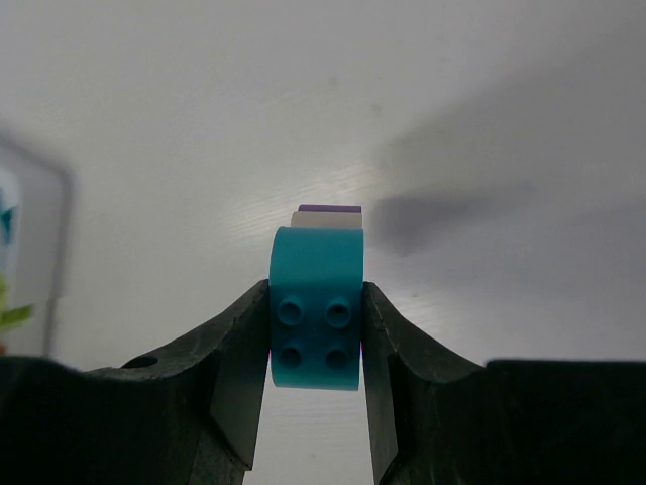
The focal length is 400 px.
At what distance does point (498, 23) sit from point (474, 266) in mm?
137

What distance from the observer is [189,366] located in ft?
0.233

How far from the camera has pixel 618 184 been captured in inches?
8.17

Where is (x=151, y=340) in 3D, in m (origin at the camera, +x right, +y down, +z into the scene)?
(-0.160, 0.089, 0.353)

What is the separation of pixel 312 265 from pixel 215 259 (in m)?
0.195

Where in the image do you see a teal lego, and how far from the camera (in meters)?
(315, 318), 0.136 meters

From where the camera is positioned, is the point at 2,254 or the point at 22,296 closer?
the point at 2,254

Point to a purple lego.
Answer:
[330, 209]

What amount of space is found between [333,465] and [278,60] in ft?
0.981

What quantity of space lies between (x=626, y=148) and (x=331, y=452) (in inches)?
10.95

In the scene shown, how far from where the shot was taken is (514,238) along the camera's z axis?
0.230 m

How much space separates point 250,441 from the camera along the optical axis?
107 mm

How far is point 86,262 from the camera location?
0.367m

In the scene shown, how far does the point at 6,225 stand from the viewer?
0.349 m

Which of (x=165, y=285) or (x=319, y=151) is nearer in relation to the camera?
(x=319, y=151)

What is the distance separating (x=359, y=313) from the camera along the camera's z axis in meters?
0.135

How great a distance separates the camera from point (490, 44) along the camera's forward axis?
0.715ft

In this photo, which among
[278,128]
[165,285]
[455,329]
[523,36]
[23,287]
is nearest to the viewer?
[523,36]

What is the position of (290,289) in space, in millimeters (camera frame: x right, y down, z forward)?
(-14, 17, 134)
